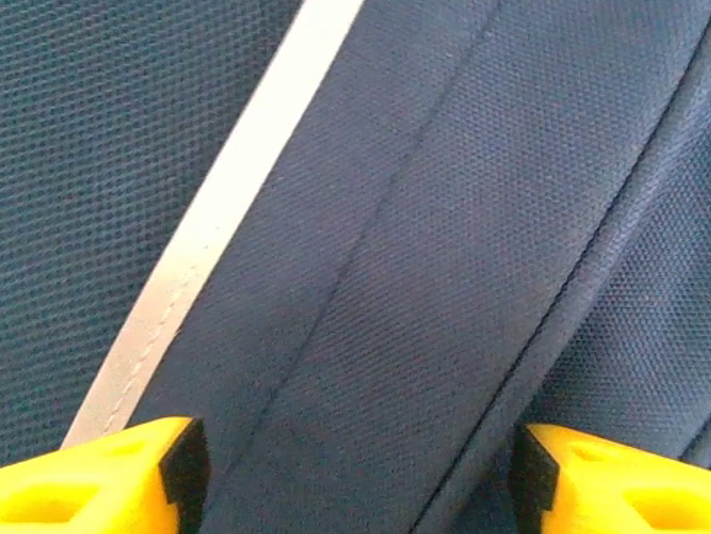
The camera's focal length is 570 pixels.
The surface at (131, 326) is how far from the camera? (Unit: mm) ~106mm.
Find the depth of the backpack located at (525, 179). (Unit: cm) ~9.7cm.
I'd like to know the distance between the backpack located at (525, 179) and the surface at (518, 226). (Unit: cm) ~0.8cm.
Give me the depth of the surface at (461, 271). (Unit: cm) ~9.8cm.
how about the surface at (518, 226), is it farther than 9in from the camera No.
